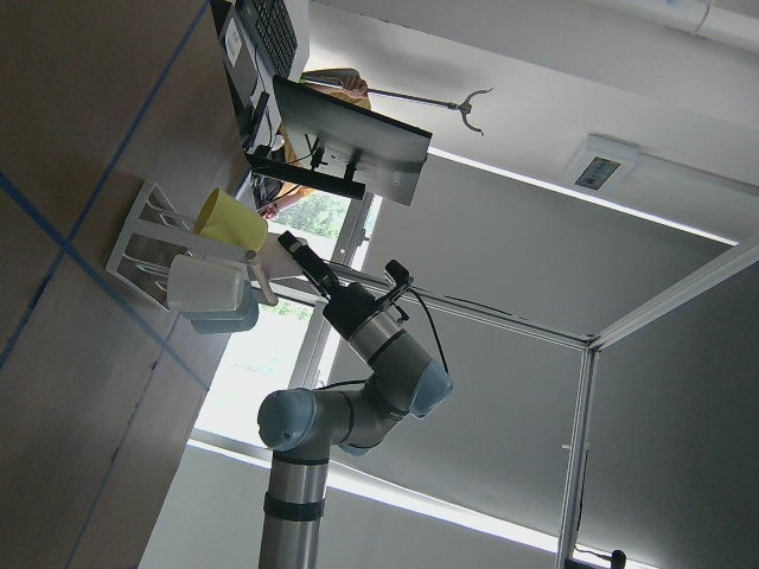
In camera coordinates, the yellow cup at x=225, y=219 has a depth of 72.9 centimeters.
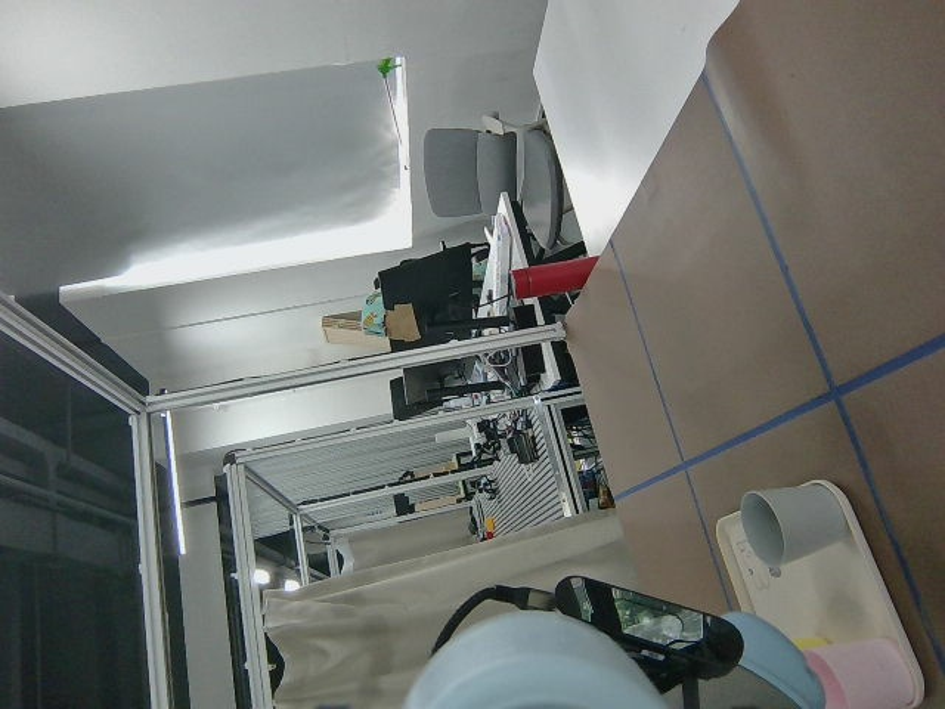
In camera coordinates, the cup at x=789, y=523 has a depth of 65.7 centimeters.
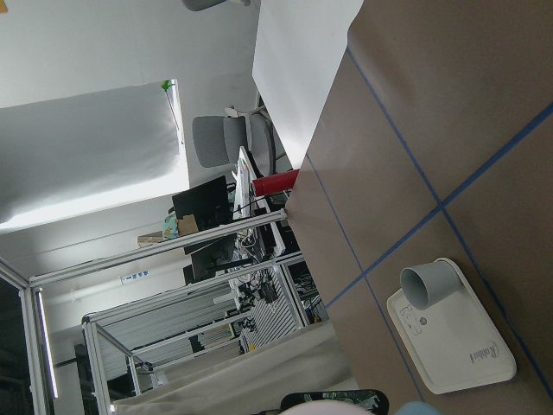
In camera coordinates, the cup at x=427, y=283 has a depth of 67.3 centimeters.
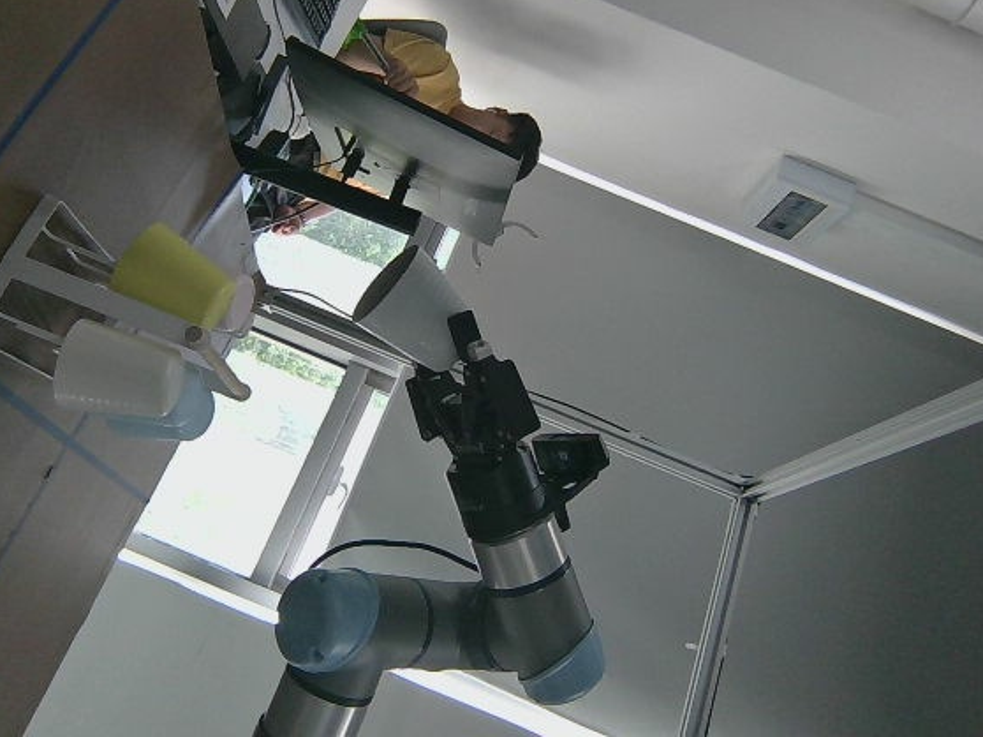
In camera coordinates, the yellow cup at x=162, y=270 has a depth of 68.1 centimeters.
